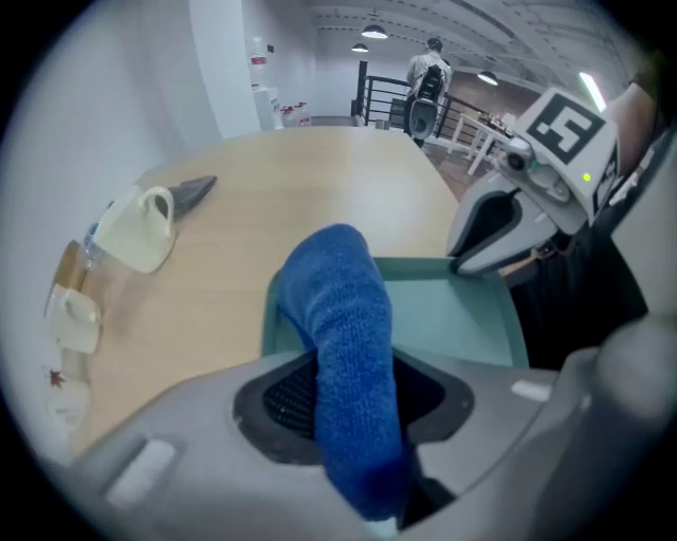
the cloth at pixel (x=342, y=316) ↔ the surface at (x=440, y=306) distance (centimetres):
11.2
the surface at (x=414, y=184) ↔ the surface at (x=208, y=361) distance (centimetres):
34.2
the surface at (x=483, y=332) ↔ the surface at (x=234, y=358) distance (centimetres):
23.3
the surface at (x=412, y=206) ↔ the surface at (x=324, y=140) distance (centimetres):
26.8
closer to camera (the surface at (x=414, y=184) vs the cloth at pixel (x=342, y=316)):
cloth at pixel (x=342, y=316)
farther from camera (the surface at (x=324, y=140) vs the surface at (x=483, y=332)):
surface at (x=324, y=140)
